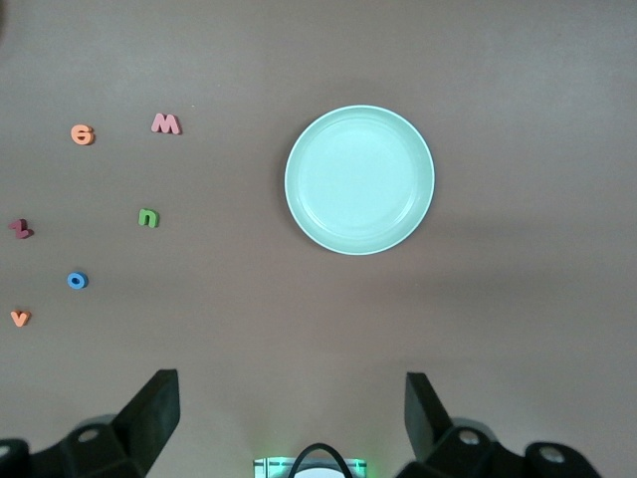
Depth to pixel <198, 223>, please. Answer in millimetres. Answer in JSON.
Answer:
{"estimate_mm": 548}
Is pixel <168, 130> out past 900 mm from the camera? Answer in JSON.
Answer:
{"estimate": false}
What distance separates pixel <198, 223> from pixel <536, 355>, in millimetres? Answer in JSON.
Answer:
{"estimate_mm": 556}
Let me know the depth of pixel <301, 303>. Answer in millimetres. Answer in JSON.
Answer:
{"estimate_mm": 580}
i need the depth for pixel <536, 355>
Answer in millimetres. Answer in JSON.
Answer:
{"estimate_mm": 601}
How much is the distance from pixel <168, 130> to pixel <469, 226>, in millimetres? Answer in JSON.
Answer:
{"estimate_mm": 434}
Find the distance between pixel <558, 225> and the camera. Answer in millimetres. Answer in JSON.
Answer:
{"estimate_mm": 548}
